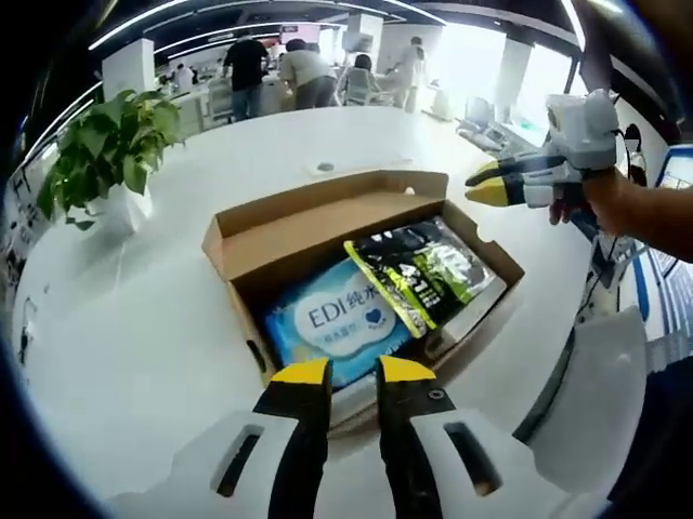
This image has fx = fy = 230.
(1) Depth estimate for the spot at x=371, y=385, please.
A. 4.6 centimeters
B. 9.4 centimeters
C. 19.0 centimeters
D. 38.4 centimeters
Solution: C
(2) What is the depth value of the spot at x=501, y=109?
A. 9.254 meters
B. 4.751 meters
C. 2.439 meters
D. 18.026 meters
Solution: C
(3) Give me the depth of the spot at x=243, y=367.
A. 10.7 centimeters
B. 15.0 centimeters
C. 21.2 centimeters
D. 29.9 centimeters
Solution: C
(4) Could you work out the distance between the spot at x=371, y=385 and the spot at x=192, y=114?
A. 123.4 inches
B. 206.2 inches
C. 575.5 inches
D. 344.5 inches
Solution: A
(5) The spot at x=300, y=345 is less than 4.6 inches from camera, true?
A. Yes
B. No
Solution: B
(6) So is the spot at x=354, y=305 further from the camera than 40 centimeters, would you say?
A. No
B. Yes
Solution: A
